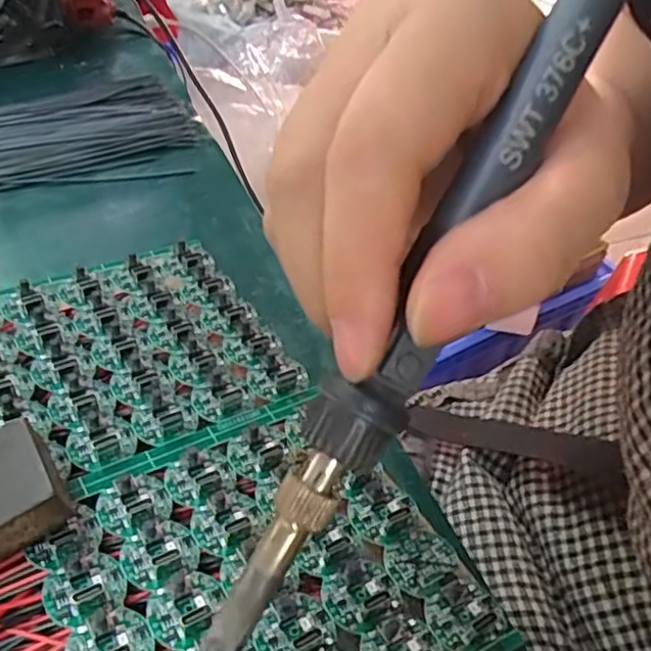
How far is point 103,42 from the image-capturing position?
48.4 cm

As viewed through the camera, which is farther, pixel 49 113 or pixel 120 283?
pixel 49 113

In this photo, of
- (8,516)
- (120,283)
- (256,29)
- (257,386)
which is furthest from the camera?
(256,29)

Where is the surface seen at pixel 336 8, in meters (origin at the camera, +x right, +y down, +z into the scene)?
(0.015, -0.571, 1.276)

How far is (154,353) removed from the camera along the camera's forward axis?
9.28 inches

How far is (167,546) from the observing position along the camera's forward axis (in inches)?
7.09

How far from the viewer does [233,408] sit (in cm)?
22.3

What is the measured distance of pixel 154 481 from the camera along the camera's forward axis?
19.6 cm

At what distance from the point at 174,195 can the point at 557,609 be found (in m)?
0.275

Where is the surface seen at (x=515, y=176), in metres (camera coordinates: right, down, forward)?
(0.037, -0.029, 0.137)

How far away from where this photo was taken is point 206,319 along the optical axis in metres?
0.253

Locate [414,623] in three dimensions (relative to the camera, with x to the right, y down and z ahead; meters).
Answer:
(0.024, 0.082, 0.175)

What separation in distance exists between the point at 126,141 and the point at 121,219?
67 millimetres

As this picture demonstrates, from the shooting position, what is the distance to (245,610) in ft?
0.442

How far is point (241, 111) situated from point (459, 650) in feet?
2.259

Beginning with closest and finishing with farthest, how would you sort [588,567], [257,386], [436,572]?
[436,572], [257,386], [588,567]

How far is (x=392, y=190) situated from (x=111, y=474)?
0.128 metres

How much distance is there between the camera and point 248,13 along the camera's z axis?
1197 millimetres

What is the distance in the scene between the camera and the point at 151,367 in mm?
231

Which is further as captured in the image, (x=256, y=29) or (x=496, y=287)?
(x=256, y=29)

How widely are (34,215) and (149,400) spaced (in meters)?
0.177

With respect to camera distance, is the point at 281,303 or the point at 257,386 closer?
the point at 257,386
